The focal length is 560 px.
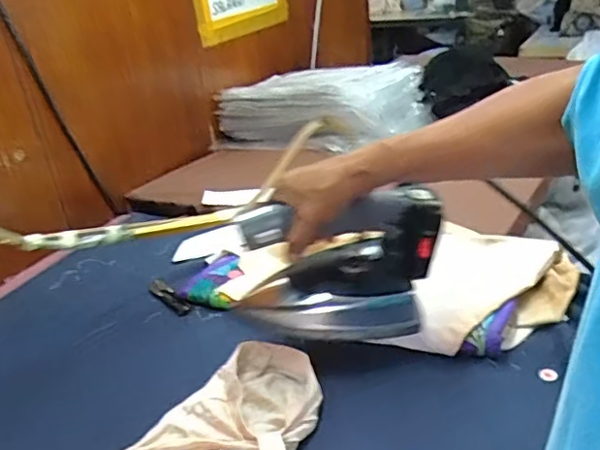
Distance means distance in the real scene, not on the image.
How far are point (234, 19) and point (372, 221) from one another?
0.873 meters

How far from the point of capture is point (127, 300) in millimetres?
757

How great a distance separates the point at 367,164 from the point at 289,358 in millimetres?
225

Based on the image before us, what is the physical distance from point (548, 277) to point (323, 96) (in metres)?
0.617

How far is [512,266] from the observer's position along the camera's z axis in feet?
2.142

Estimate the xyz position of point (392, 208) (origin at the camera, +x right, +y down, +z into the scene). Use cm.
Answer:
(8.8, -1.5, 53.3)

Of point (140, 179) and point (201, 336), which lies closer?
point (201, 336)

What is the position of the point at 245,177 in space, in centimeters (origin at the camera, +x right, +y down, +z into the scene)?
(-11.1, -9.6, 114.7)

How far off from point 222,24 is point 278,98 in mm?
223

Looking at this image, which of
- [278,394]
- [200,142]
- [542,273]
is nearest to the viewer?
[278,394]

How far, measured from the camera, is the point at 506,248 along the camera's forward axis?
681 millimetres

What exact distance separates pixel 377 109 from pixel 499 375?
63.7 cm

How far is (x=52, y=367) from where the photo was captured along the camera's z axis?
2.152 feet

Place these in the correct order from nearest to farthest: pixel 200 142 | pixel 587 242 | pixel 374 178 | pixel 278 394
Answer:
pixel 374 178
pixel 278 394
pixel 587 242
pixel 200 142

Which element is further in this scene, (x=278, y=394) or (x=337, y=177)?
(x=278, y=394)

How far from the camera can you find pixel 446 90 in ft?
3.973

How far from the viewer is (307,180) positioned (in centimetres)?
50.7

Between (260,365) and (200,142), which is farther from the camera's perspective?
(200,142)

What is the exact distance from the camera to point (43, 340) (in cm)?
69.7

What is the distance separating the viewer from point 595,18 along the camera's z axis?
244.7 centimetres

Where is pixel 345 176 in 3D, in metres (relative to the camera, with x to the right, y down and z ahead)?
(0.039, -0.041, 0.484)

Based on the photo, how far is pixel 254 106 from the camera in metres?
1.188

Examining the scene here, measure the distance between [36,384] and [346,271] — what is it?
0.387 meters
